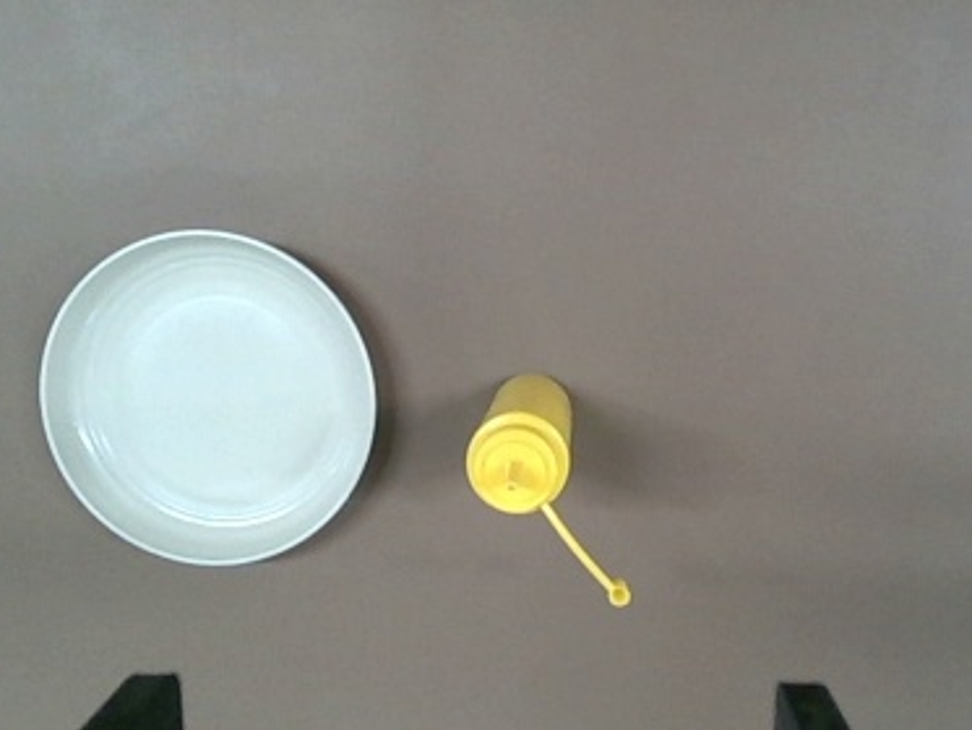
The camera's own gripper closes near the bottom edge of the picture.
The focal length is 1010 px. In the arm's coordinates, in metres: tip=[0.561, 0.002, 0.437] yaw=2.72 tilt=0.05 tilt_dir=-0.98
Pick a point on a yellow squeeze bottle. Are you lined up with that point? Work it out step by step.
Yellow squeeze bottle: at (522, 444)
Where the gripper would land: (560, 373)
Gap right in the picture ≈ -0.013 m
Gap up in the picture ≈ -0.013 m
Picture right, in the arm's axes = (cos(yaw), sin(yaw)) = (cos(2.72), sin(2.72)) = (-0.912, 0.409)
Picture up, in the arm's axes = (-sin(yaw), cos(yaw)) = (-0.409, -0.912)
Move = gap right * picture right + gap up * picture up = -0.013 * (-0.912, 0.409) + (-0.013) * (-0.409, -0.912) = (0.017, 0.007) m
New position = tip + move = (0.561, 0.002) + (0.017, 0.007) = (0.578, 0.009) m
Distance to move = sqrt(0.017^2 + 0.007^2) = 0.018 m
Lined up (within 0.02 m)? 0.018 < 0.02, so yes
